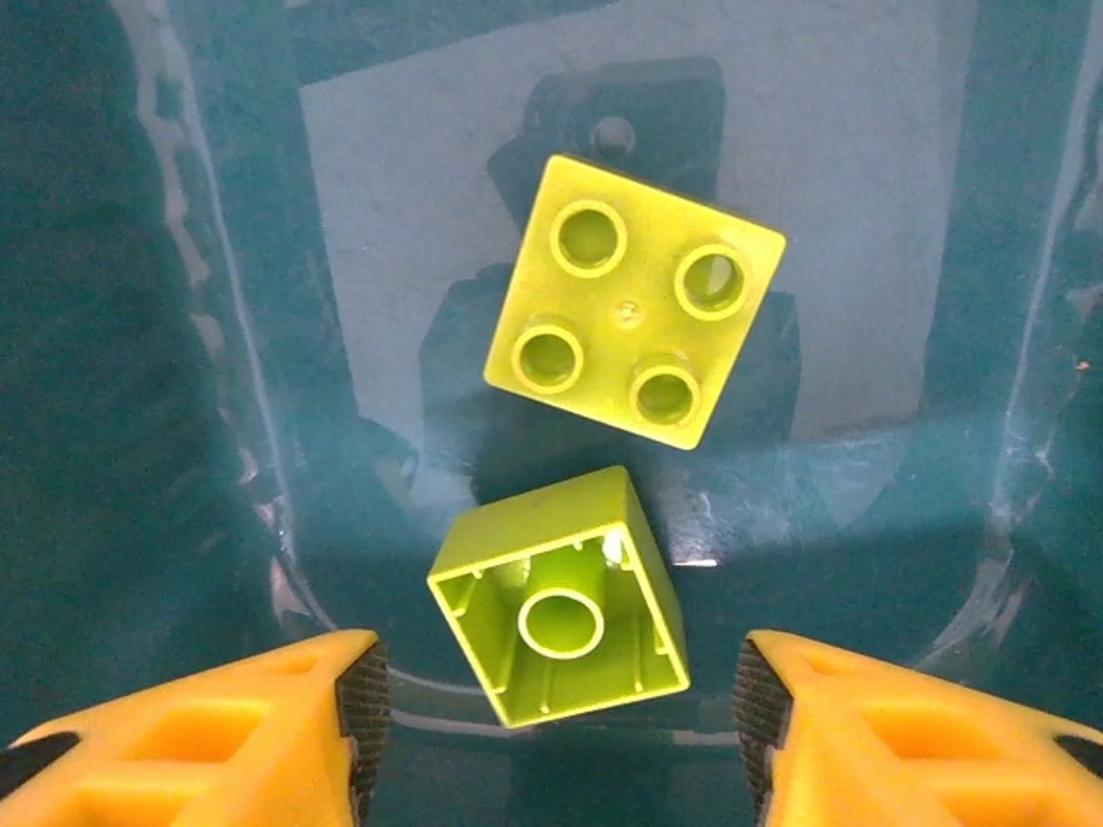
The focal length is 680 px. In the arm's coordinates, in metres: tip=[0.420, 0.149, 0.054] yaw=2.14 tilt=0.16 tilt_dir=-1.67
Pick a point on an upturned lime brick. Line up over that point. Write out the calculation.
Upturned lime brick: at (560, 595)
Where the gripper would land: (569, 612)
Gap right in the image ~ -0.002 m
Gap up in the image ~ -0.002 m
Image right, in the arm's axes = (cos(yaw), sin(yaw)) = (cos(2.14), sin(2.14)) = (-0.539, 0.842)
Image up, in the arm's axes = (-sin(yaw), cos(yaw)) = (-0.842, -0.539)
Move = gap right * image right + gap up * image up = -0.002 * (-0.539, 0.842) + (-0.002) * (-0.842, -0.539) = (0.003, -0.001) m
Goal = tip + move = (0.420, 0.149) + (0.003, -0.001) = (0.423, 0.148) m
Length of the move = sqrt(0.003**2 + (-0.001)**2) = 0.003 m
Lined up to begin with (within 0.02 m)? 0.003 < 0.02, so yes
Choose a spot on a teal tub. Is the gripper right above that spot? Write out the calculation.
Teal tub: at (140, 345)
Where the gripper would land: (569, 612)
Gap right in the image ~ -0.065 m
Gap up in the image ~ 0.039 m
Image right, in the arm's axes = (cos(yaw), sin(yaw)) = (cos(2.14), sin(2.14)) = (-0.539, 0.842)
Image up, in the arm's axes = (-sin(yaw), cos(yaw)) = (-0.842, -0.539)
Move = gap right * image right + gap up * image up = -0.065 * (-0.539, 0.842) + 0.039 * (-0.842, -0.539) = (0.002, -0.076) m
Goal = tip + move = (0.420, 0.149) + (0.002, -0.076) = (0.422, 0.073) m
Length of the move = sqrt(0.002**2 + (-0.076)**2) = 0.076 m
Lined up (within 0.02 m)? 0.076 >= 0.02, so no
